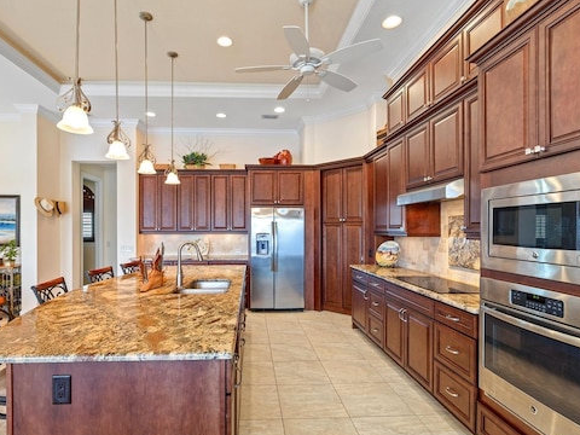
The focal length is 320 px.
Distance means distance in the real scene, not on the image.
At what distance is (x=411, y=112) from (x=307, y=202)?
2352 mm

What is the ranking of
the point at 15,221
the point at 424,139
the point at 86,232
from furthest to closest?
the point at 86,232, the point at 15,221, the point at 424,139

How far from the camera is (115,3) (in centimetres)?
276

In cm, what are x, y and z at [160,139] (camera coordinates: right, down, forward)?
(-242, -143, 581)

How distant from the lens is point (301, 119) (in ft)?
18.1

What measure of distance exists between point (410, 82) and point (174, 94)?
9.91 ft

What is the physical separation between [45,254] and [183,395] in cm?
477

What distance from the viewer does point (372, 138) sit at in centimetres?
484

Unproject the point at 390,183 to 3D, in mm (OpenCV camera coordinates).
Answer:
(1126, -386, 3787)

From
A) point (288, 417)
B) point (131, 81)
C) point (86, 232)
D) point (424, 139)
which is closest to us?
point (288, 417)

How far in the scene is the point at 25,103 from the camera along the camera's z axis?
445 cm

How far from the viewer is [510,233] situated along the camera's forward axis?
1816mm

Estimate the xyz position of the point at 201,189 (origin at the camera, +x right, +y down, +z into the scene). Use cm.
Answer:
(-157, -49, 552)

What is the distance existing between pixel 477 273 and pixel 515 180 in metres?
1.27

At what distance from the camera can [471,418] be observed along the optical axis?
206 centimetres

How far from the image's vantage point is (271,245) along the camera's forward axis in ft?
17.0

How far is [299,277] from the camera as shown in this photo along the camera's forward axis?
5216mm

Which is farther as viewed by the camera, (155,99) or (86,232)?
(86,232)

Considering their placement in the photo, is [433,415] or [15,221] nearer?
[433,415]

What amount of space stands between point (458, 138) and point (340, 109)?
293 centimetres

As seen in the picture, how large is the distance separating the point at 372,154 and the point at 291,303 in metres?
2.59

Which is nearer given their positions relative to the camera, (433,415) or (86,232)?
(433,415)

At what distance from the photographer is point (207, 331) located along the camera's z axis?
1424mm
